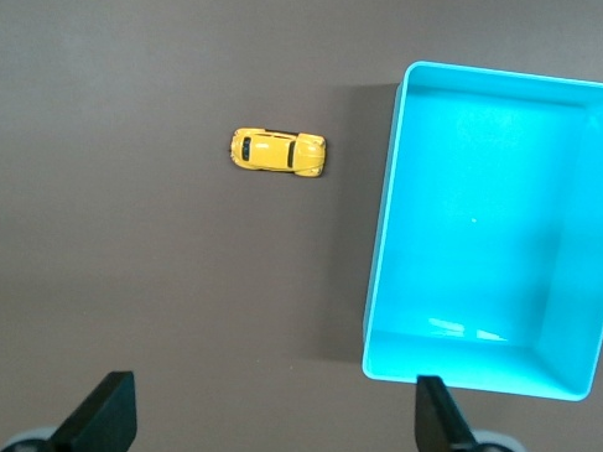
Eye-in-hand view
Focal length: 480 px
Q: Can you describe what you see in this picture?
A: A yellow toy car sits on a plain grey-brown surface beside an open bright blue bin, with the two dark fingers of my gripper at the bottom edge.
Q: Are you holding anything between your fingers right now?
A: No, nothing.
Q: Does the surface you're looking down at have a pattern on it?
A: No, it's a plain grey-brown with only a few tiny specks.
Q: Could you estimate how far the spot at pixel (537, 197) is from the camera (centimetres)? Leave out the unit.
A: 55.5
